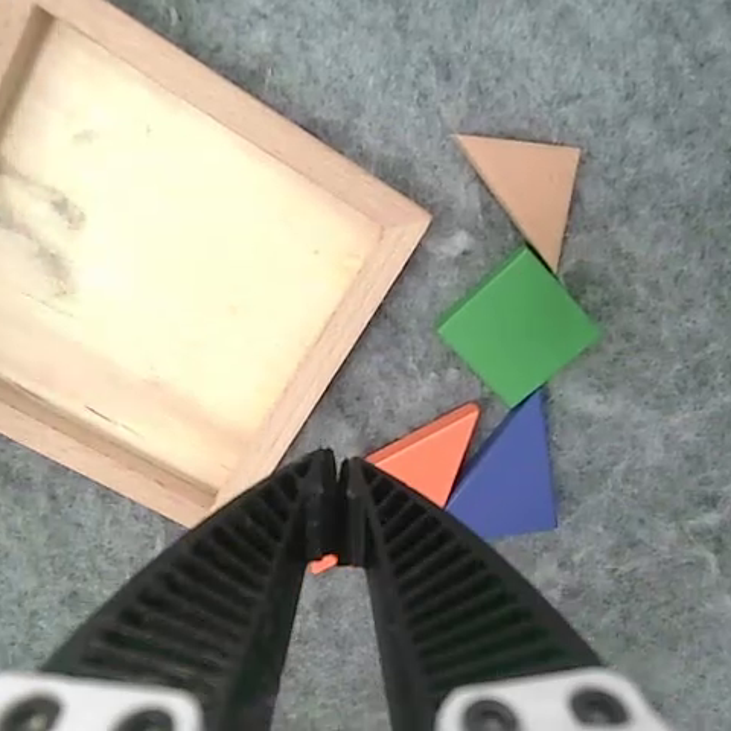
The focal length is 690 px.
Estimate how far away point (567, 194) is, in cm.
20.1
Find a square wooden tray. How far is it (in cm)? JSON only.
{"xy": [148, 291], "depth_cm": 20.8}
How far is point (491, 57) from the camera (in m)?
0.194
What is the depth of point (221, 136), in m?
0.195
